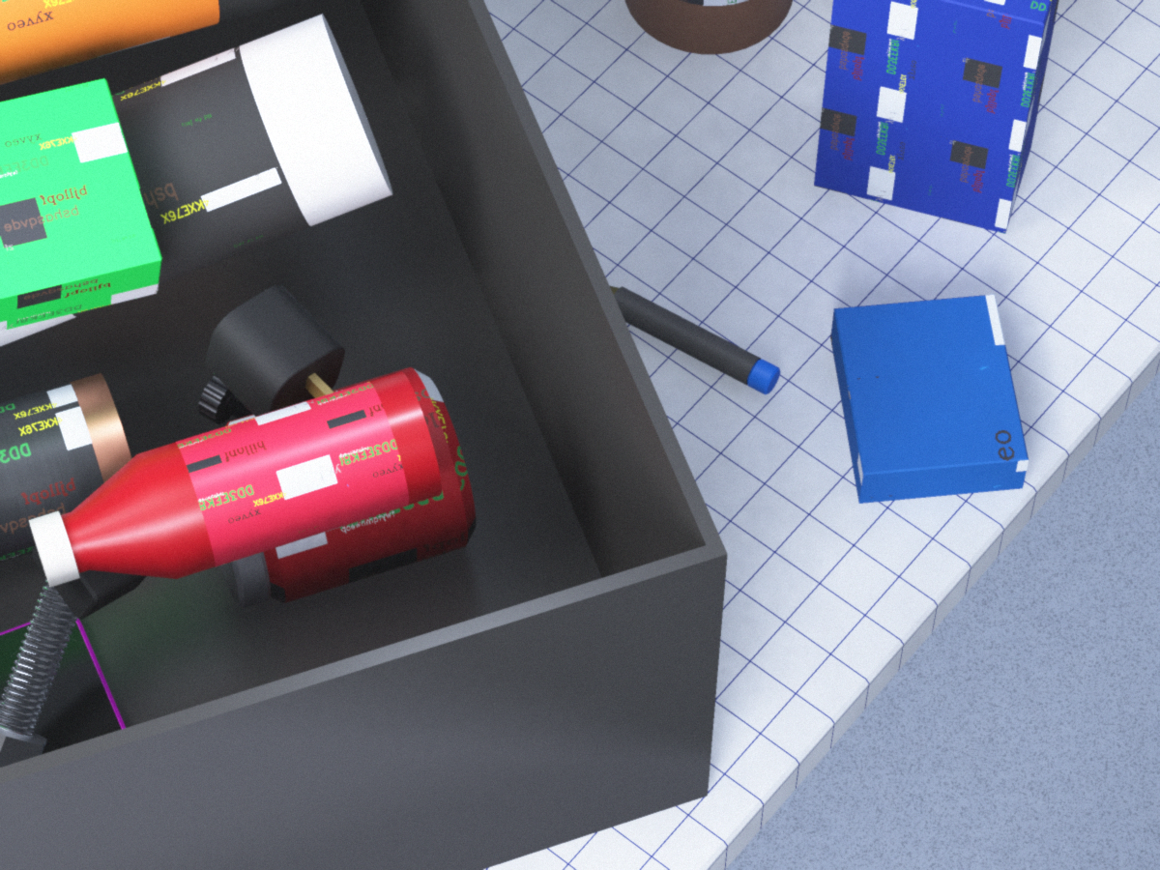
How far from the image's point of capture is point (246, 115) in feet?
5.416

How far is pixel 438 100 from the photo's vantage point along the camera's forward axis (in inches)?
69.22

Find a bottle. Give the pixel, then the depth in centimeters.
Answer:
(249,487), 157.0 centimeters

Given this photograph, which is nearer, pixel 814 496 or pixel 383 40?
pixel 814 496

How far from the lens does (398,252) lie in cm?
180.9

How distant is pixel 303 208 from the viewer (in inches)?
65.76

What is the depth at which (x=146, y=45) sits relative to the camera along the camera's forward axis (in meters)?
1.873

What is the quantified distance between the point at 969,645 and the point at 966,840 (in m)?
0.146

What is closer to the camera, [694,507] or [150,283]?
[694,507]

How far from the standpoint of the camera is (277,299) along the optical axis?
1.647 m

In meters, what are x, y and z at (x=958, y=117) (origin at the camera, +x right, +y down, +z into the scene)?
(0.179, -0.150, 1.753)

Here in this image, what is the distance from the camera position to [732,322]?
1793 millimetres

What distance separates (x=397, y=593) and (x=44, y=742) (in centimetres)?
17.9

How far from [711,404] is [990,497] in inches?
5.49

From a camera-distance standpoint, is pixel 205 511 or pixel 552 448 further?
pixel 552 448

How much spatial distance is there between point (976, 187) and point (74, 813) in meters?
0.580

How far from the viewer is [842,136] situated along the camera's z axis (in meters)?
1.793

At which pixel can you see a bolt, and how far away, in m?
(33, 678), 1.628 m

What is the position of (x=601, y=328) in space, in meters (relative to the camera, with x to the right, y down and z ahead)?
(0.009, -0.045, 1.547)
